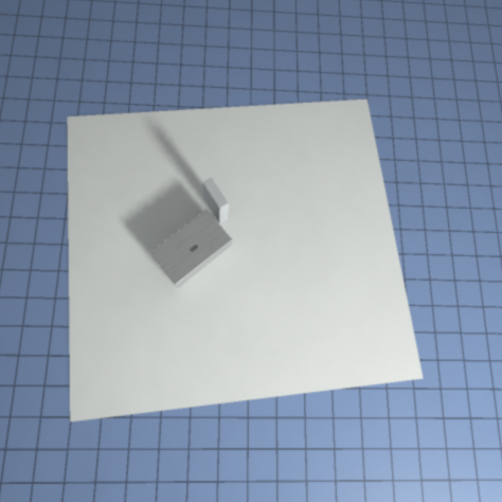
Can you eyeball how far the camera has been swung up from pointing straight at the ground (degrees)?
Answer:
roughly 14 deg
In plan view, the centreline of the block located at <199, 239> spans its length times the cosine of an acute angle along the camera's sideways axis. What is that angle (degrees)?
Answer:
roughly 41 deg
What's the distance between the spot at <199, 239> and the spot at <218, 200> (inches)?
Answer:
roughly 1.9 in
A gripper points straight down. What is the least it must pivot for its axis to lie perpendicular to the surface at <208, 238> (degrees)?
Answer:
roughly 0 deg
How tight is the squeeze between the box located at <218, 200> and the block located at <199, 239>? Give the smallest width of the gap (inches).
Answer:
roughly 0.2 in
